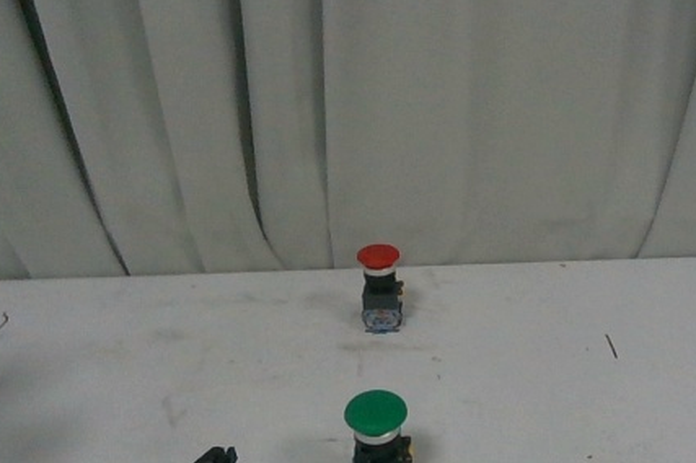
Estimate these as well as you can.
On screen, must the red-capped button at (377, 256) move down or up to reach the green button at (377, 411)?
Down.
Is the green button at (377, 411) too wide to fit in a gripper that opens to 20 mm? Yes or no?
Yes.
Does sliding the green button at (377, 411) across to the red-capped button at (377, 256) bring it closer to the camera or take it farther from the camera?
Farther.
